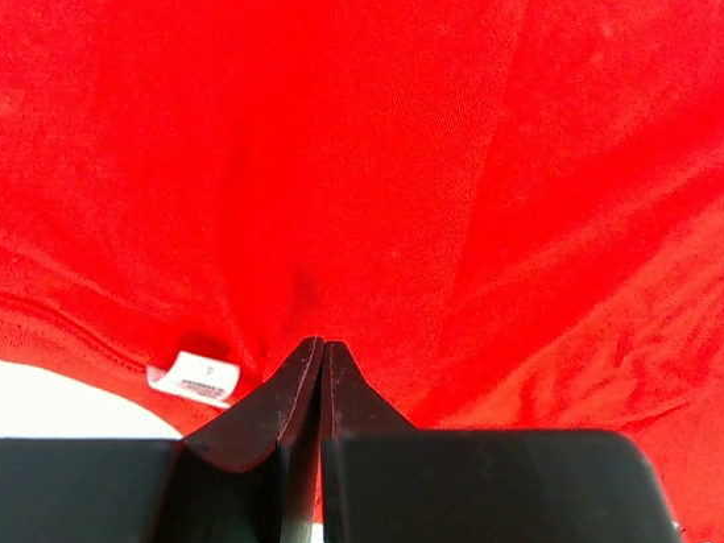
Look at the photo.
I'd like the distance from the camera to the small white label at [195, 377].
A. 63.8 centimetres B. 17.3 centimetres C. 9.0 centimetres D. 33.3 centimetres
Answer:
B. 17.3 centimetres
Find the depth of the spot at [257, 181].
A. 106.1 centimetres B. 28.8 centimetres C. 15.0 centimetres D. 55.3 centimetres
Answer:
C. 15.0 centimetres
please estimate depth for the spot at [44, 376]
A. 10.0 centimetres B. 18.3 centimetres C. 3.0 centimetres D. 5.5 centimetres
Answer:
B. 18.3 centimetres
Would you say the spot at [439, 99] or the spot at [458, 357] is farther from the camera?
A. the spot at [458, 357] B. the spot at [439, 99]
Answer:
A. the spot at [458, 357]
Would the spot at [123, 258] be more than 40 centimetres from the camera in this shot?
A. No B. Yes
Answer:
A. No
What depth does the camera see the spot at [652, 446] at?
A. 97.0 centimetres B. 49.2 centimetres C. 24.9 centimetres
Answer:
C. 24.9 centimetres
Using depth, how far is the spot at [458, 357] from the small white label at [195, 377]?
A. 3.7 centimetres B. 9.7 centimetres C. 15.8 centimetres D. 6.0 centimetres
Answer:
B. 9.7 centimetres
